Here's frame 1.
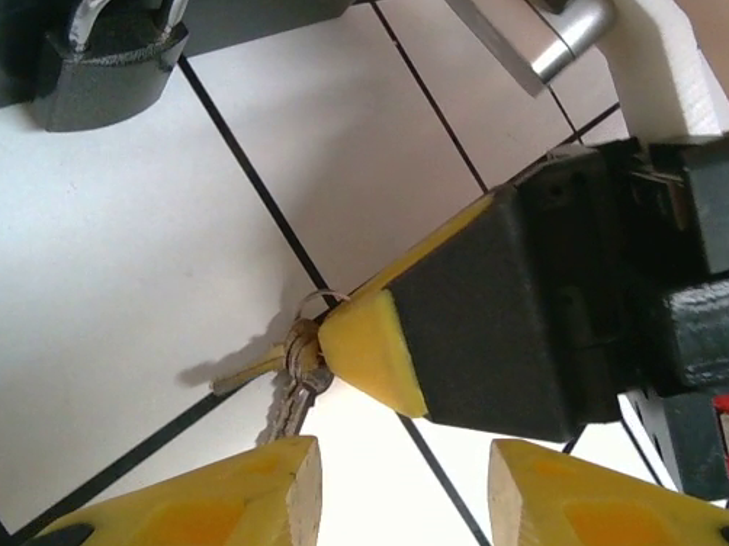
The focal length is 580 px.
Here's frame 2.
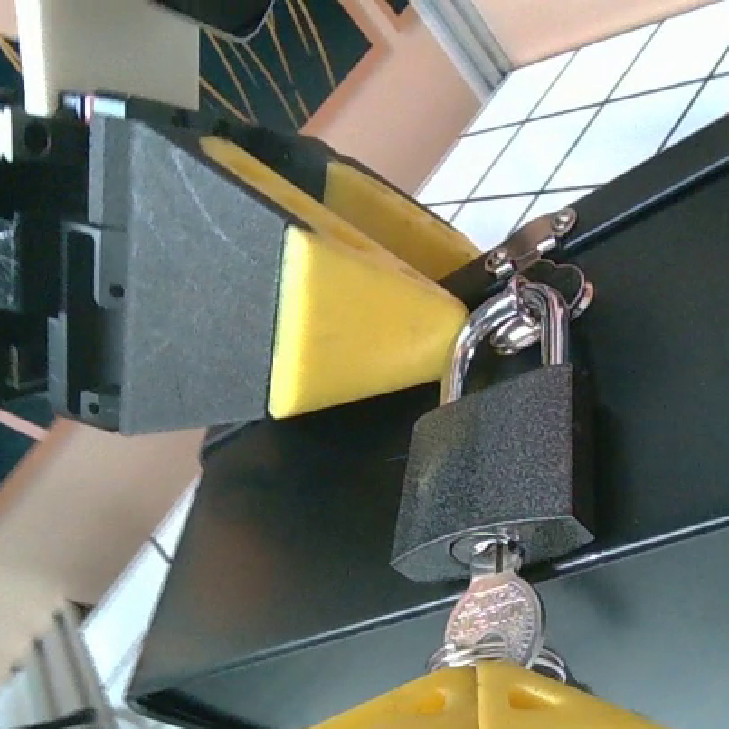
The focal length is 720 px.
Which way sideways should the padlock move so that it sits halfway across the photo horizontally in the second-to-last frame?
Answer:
right
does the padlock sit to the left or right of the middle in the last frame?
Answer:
right
